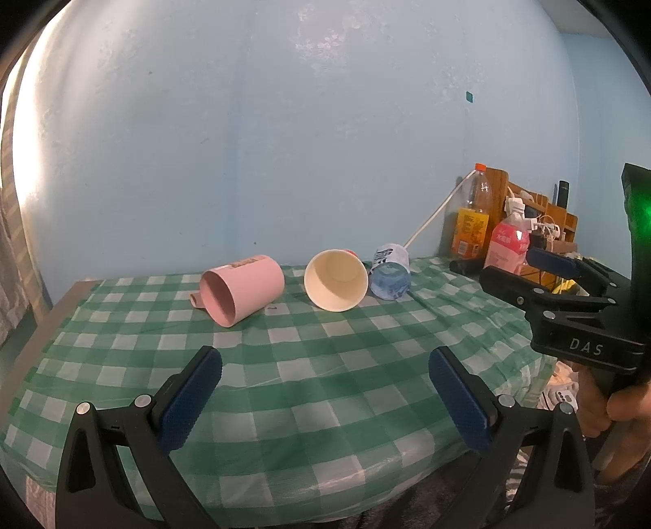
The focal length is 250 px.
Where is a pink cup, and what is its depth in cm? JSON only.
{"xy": [238, 289], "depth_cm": 26.8}
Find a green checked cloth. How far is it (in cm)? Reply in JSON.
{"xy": [324, 416], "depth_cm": 18.8}
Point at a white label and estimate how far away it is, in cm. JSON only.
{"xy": [389, 252], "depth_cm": 40.0}
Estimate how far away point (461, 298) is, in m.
0.400
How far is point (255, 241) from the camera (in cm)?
44.9
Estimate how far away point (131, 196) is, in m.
0.327
